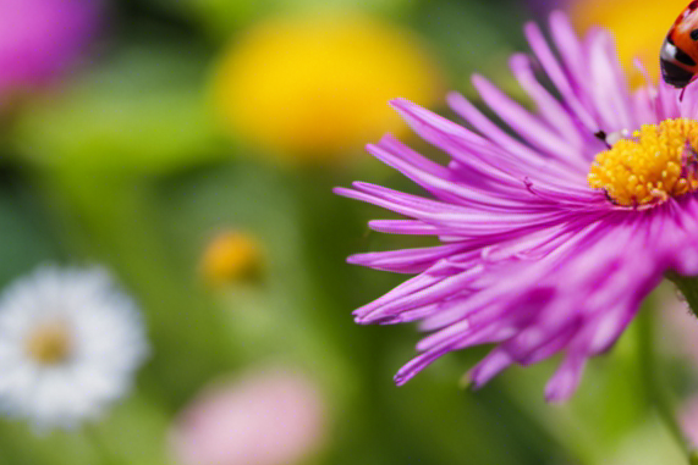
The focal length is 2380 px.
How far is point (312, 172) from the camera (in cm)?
25.8
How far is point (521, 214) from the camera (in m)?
0.14
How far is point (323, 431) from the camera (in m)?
0.24
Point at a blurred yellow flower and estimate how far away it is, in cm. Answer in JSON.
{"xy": [320, 82], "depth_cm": 25.8}
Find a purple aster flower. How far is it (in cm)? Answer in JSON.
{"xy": [636, 187], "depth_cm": 14.2}
